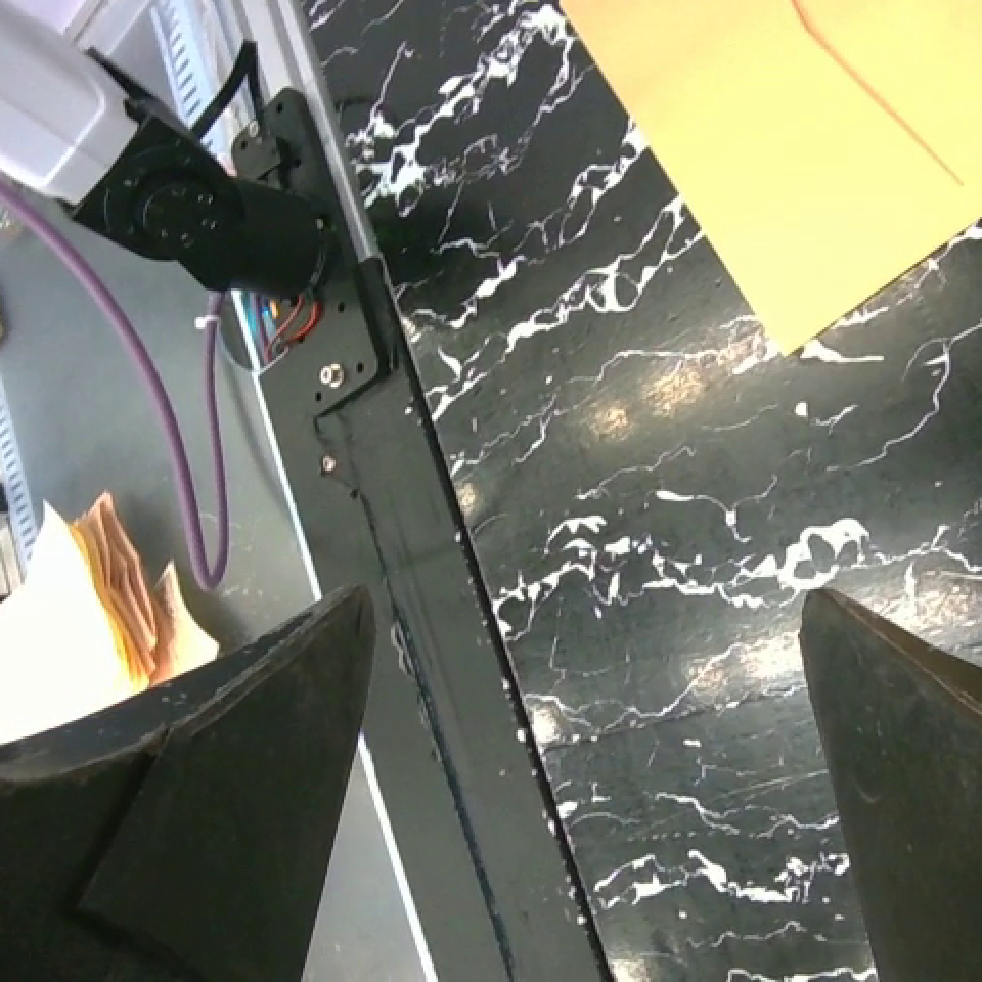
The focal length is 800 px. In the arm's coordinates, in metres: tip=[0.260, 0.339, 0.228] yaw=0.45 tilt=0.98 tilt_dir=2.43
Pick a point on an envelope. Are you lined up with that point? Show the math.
Envelope: at (829, 134)
Spot straight below the gripper: (854, 541)
Offset right in the image ≈ -0.006 m
Offset up in the image ≈ 0.169 m
Image right, in the arm's axes = (cos(yaw), sin(yaw)) = (cos(0.45), sin(0.45)) = (0.900, 0.435)
Image up, in the arm's axes = (-sin(yaw), cos(yaw)) = (-0.435, 0.900)
Move = offset right × image right + offset up × image up = -0.006 × (0.900, 0.435) + 0.169 × (-0.435, 0.900) = (-0.079, 0.149) m
New position = tip + move = (0.260, 0.339) + (-0.079, 0.149) = (0.181, 0.488) m
Distance to move = √((-0.079)² + 0.149²) = 0.169 m
Lined up (within 0.02 m)? 0.169 ≥ 0.02, so no
